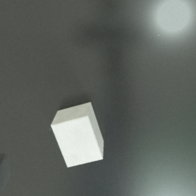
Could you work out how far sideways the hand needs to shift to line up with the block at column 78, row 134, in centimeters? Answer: Left by 3.8cm.
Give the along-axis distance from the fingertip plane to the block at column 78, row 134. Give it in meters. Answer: 0.163m.
